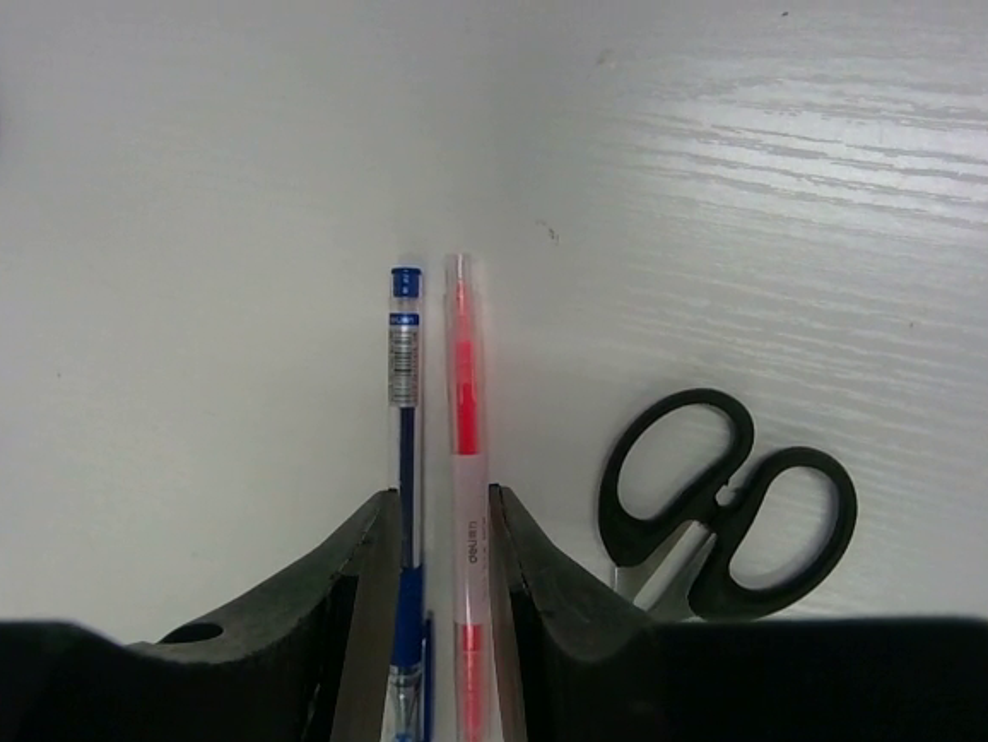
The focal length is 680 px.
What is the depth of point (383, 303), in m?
0.19
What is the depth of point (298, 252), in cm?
19.2
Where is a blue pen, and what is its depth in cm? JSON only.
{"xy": [412, 657], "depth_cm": 19.4}
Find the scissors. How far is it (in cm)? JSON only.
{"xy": [705, 590], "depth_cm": 17.2}
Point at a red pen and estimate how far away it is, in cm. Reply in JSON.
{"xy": [465, 354], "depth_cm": 18.0}
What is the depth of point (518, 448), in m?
0.18
